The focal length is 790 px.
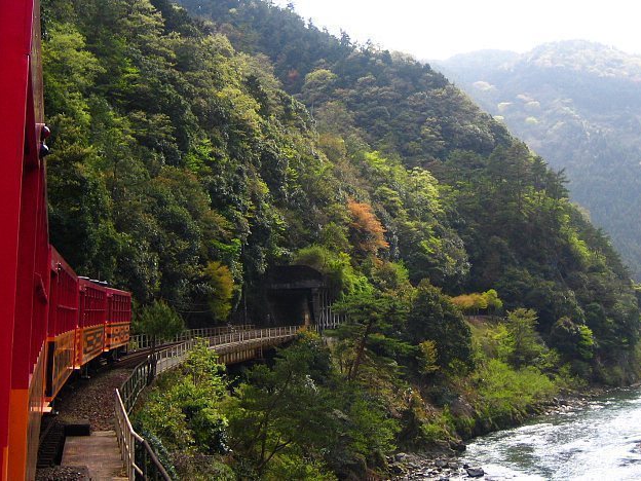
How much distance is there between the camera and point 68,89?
34.1 m

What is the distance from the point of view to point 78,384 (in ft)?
69.8

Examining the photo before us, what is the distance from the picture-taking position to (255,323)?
46094 mm

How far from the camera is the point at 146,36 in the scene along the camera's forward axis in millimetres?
47051

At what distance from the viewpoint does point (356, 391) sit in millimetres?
28928

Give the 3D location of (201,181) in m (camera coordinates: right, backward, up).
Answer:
(-6.10, -40.67, 3.04)

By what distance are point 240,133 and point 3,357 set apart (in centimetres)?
4676

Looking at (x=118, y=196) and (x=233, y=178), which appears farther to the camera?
(x=233, y=178)

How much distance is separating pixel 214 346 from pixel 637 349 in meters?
45.9

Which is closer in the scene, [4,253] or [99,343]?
[4,253]

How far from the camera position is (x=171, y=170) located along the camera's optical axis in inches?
1514

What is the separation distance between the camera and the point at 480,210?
74.1m

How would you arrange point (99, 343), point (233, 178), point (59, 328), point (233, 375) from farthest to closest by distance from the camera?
1. point (233, 178)
2. point (233, 375)
3. point (99, 343)
4. point (59, 328)

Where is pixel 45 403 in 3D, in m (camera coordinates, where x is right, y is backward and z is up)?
(-3.13, -9.02, -1.85)

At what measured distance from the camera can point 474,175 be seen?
79506 mm

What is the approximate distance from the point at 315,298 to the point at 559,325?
73.8ft

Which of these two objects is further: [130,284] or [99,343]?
[130,284]

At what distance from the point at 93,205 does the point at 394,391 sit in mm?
18732

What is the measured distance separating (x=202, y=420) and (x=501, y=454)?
15.9 m

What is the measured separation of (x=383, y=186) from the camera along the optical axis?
6946 cm

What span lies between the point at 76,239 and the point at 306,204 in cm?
2867

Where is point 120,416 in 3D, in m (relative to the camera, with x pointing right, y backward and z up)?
(-3.41, -13.50, -3.00)

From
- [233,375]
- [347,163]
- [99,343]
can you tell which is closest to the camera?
[99,343]
